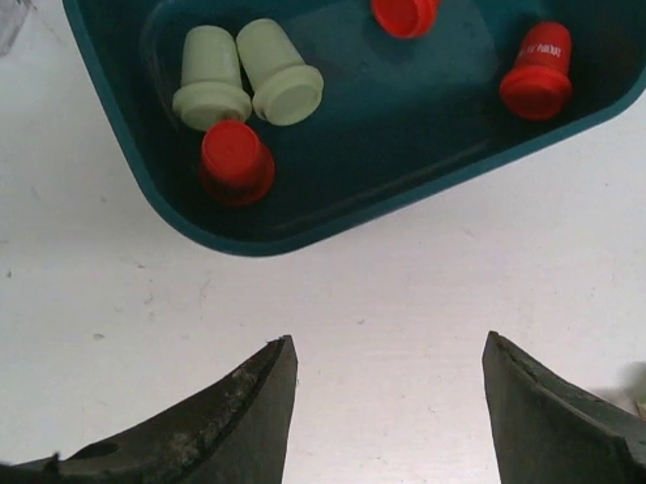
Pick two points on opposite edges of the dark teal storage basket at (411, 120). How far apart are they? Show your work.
Physical size ≈ 22.2 cm
Opposite edges: (105, 106), (625, 106)
Size in pixels = 625 − 105 = 520 px
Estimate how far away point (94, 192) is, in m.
0.26
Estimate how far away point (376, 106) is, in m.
0.28
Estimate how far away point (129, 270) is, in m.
0.26
